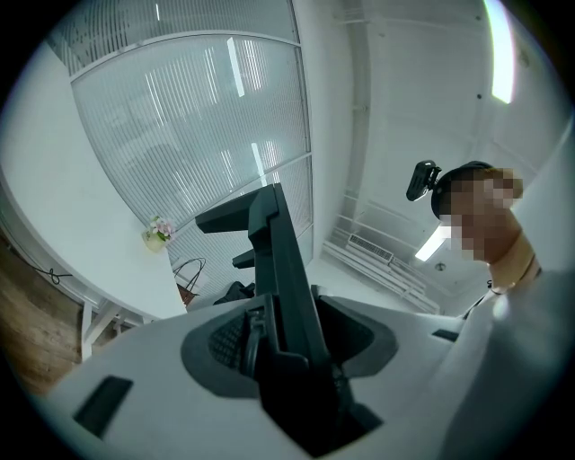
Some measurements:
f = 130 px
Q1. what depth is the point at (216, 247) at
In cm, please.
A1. 103.5cm

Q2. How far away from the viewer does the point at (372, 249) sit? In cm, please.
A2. 225.4cm

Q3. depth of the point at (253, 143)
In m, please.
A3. 0.903m

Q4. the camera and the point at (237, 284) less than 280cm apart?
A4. yes

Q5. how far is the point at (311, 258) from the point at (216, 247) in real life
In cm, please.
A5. 214.7cm

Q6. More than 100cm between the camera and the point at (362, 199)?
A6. yes

